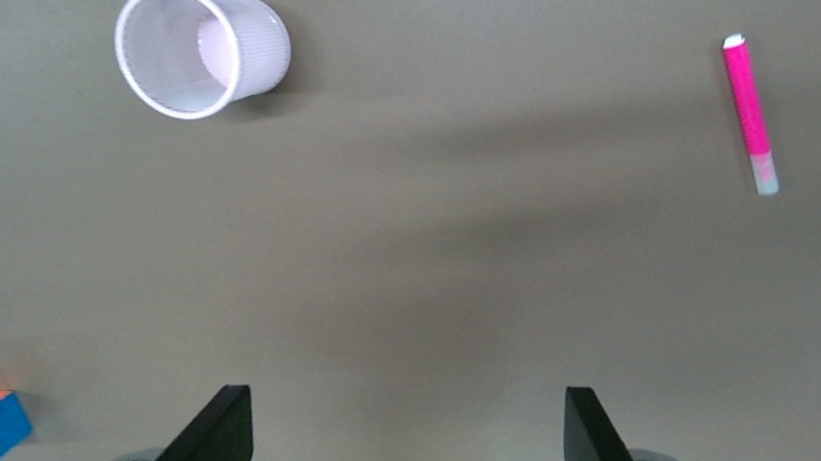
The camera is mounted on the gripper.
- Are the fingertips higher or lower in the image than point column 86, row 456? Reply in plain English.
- In the image, the fingertips appear higher than point column 86, row 456.
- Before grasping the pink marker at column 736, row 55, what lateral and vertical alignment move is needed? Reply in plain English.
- Move 23.2 centimeters right and 14.9 centimeters up.
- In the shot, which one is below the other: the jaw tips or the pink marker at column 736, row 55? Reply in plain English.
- The jaw tips appear below the pink marker at column 736, row 55 in the shot.
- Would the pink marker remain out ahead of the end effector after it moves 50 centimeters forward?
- Nope.
